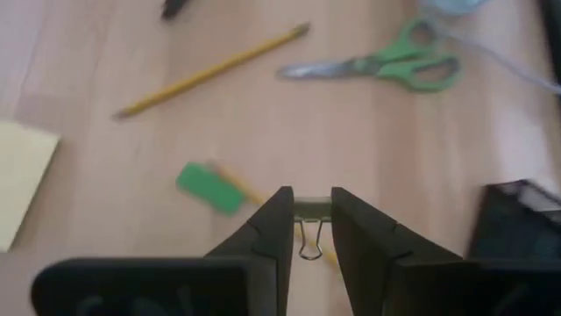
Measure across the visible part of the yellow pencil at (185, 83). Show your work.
Physical size ≈ 18.4 cm
Opposite edges: (115, 117), (308, 26)
Size in pixels = √((308 - 115)² + (117 - 26)²) = 213 px
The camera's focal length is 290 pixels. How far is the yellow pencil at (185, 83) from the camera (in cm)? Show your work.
Distance = focal length × physical size / size in pixels = 290 × 18.4 / 213 = 25.1 cm
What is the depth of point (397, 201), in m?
0.248
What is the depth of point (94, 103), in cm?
20.9
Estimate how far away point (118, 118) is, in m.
0.210
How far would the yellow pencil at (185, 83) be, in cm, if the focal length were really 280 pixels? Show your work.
Distance = focal length × physical size / size in pixels = 280 × 18.4 / 213 = 24.2 cm
